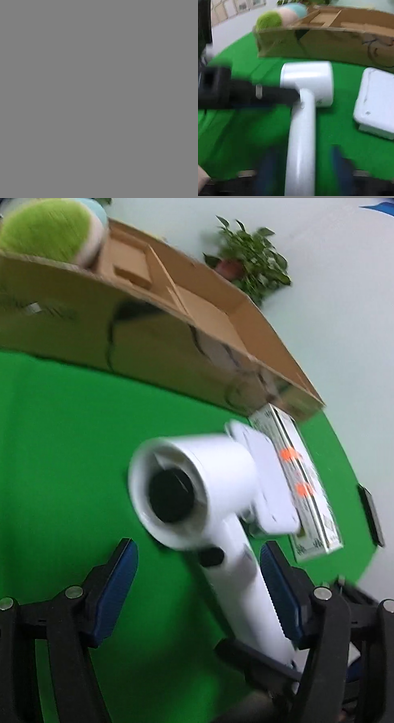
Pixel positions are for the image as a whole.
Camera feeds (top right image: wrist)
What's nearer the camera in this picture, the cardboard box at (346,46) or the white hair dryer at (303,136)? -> The closer one is the white hair dryer.
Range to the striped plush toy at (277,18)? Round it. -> That's 25 centimeters.
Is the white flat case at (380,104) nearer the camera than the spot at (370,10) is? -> yes
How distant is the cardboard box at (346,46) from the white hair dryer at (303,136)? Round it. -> approx 17 centimeters
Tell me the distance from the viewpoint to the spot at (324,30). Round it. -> Approximately 19 centimeters.
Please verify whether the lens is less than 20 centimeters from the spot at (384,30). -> no
